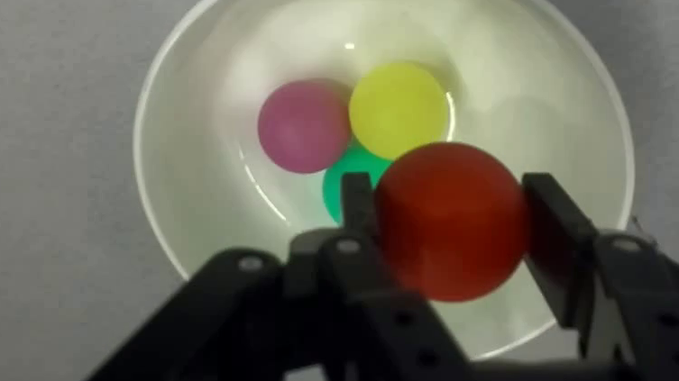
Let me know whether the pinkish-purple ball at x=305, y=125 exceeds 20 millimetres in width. yes
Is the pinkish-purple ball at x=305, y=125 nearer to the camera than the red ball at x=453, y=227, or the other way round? the red ball
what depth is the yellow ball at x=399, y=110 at roughly 262 millimetres
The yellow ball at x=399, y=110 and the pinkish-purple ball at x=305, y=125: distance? roughly 38 millimetres
